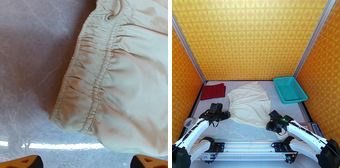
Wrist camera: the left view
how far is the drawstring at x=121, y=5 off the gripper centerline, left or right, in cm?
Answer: 7 centimeters to the right
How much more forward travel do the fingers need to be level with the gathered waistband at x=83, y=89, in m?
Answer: about 0.07 meters
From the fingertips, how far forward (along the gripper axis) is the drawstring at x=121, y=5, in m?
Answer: about 0.14 meters
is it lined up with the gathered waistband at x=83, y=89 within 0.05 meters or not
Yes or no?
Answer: yes
